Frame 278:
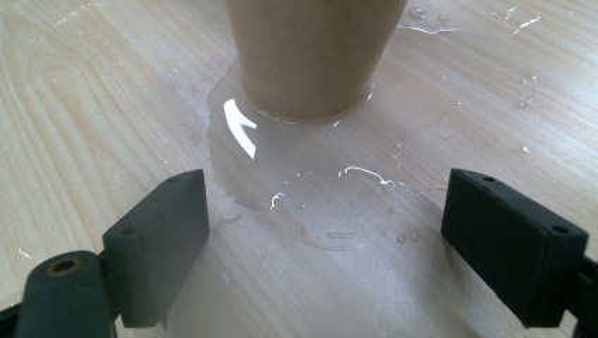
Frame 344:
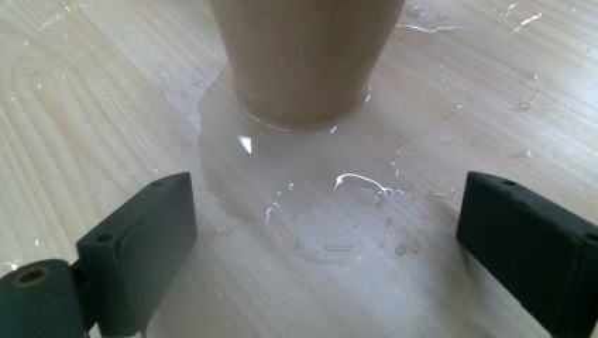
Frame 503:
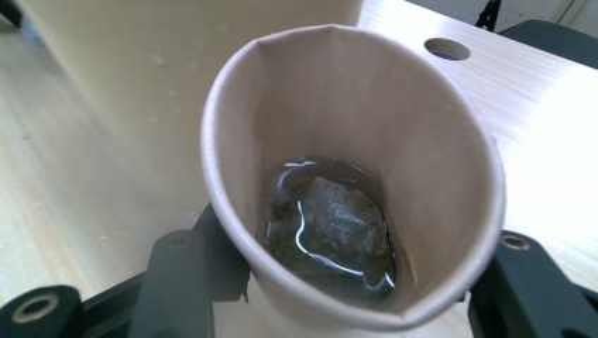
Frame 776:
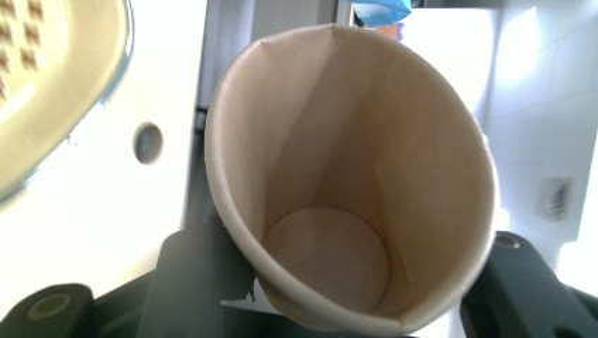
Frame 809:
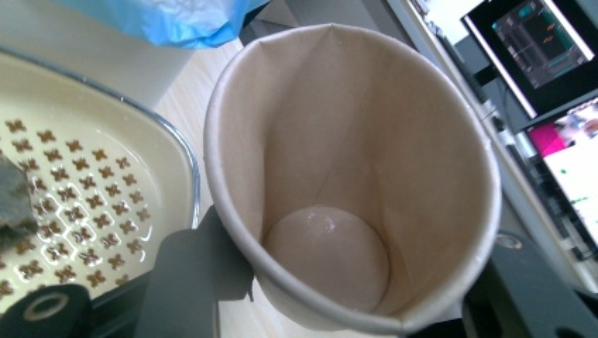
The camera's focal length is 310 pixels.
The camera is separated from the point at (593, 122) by 1360 millimetres.
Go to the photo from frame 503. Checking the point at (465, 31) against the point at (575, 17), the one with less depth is the point at (465, 31).
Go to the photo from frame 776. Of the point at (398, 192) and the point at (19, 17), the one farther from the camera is the point at (19, 17).
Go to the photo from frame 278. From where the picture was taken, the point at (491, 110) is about 129 millimetres away.
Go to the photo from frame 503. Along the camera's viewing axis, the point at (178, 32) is 96 millimetres out.
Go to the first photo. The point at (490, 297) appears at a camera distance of 94 millimetres.
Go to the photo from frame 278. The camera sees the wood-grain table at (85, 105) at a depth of 131 millimetres.
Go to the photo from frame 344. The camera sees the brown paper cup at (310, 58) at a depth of 86 millimetres.
